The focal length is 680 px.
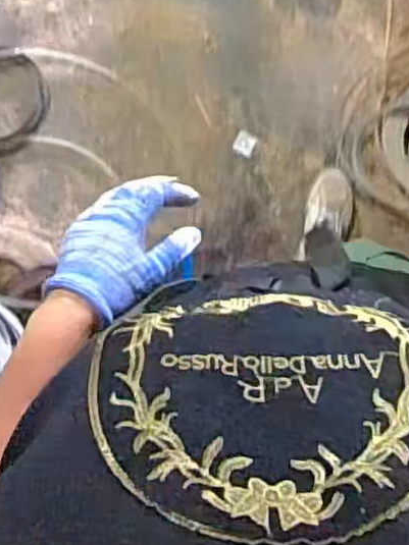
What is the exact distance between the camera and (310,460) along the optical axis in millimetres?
288

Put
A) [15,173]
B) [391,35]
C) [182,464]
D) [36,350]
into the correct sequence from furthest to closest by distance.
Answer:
[15,173], [391,35], [36,350], [182,464]

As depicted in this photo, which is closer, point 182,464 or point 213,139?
point 182,464

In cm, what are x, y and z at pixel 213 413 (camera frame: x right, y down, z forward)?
(0.4, 6.2, 30.5)

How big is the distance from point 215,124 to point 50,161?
379 millimetres

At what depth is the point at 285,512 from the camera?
0.870 feet

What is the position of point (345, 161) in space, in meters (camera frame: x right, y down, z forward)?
(0.292, -0.231, 1.409)

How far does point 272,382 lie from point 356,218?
114.4 cm

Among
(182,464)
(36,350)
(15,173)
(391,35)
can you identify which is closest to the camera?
(182,464)

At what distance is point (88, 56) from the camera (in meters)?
1.494

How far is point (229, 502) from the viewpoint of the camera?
266 mm

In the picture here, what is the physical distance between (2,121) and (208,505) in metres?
1.397

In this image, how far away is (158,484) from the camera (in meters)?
0.273

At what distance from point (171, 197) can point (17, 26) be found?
1.137m

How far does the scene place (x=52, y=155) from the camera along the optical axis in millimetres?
1515

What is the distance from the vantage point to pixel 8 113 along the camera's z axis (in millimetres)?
1513

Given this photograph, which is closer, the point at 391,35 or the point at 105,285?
the point at 105,285

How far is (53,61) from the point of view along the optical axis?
1.489 metres

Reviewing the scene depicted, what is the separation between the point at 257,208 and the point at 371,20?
45.1 centimetres

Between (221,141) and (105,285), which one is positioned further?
(221,141)

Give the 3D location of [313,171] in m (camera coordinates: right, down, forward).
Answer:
(0.228, -0.211, 1.421)

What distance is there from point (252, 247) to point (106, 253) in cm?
97.5

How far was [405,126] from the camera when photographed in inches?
52.64
